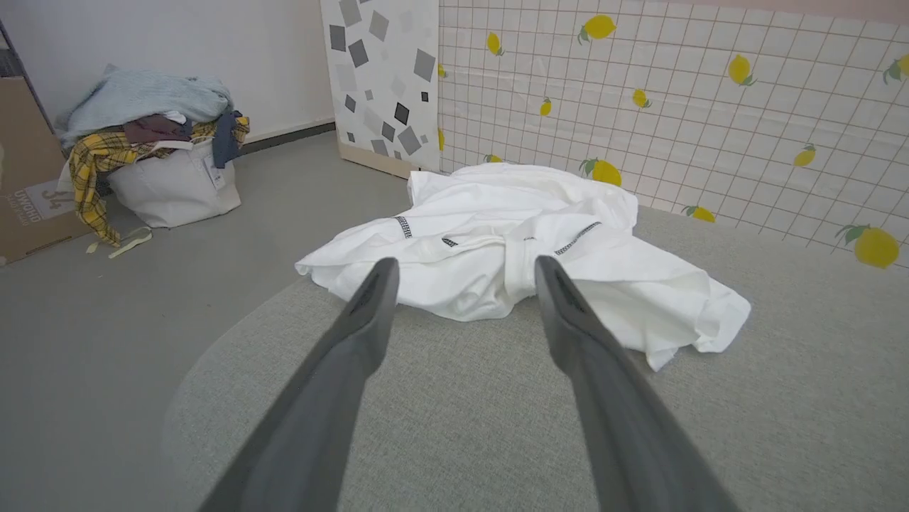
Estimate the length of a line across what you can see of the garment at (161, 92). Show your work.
True size ≈ 42.3 cm
Opposite edges: (72, 109), (220, 82)
Apparent size = √((220 - 72)² + (109 - 82)²) = 150 px
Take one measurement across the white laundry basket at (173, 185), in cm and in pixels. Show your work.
True size ≈ 26.8 cm
Opposite edges: (162, 141), (184, 223)
Apparent size = √((184 - 162)² + (223 - 141)²) = 85 px
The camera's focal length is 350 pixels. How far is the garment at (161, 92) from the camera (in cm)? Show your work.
Distance from the camera = focal length × true size / apparent size = 350 × 42.3 / 150 = 98.7 cm
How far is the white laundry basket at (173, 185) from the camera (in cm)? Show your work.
Distance from the camera = focal length × true size / apparent size = 350 × 26.8 / 85 = 110.4 cm
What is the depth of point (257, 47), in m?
1.506
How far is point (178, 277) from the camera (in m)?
0.919
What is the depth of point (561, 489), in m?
0.187
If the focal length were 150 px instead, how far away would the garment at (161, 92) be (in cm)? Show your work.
Distance from the camera = focal length × true size / apparent size = 150 × 42.3 / 150 = 42.3 cm
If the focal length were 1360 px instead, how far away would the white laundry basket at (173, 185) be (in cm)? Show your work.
Distance from the camera = focal length × true size / apparent size = 1360 × 26.8 / 85 = 428.8 cm
